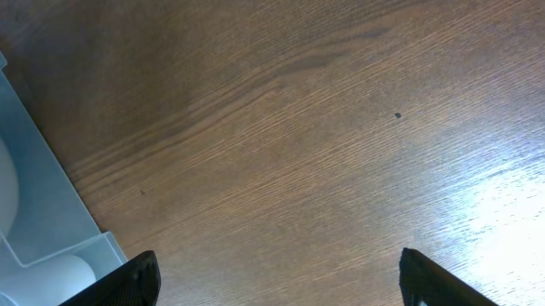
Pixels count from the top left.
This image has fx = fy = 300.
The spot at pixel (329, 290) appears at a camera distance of 29.3 centimetres.
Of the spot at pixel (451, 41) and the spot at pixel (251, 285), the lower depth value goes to the spot at pixel (451, 41).
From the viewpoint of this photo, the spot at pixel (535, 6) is 23.8 centimetres away.
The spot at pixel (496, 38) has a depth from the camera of 24.4 centimetres.
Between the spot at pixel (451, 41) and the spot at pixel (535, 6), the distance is 6.4 centimetres.
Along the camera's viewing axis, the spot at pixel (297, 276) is 29.6 centimetres out.
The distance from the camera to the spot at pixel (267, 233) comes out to 29.5 centimetres.
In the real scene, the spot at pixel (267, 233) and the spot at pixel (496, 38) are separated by 26.0 centimetres, point to point.
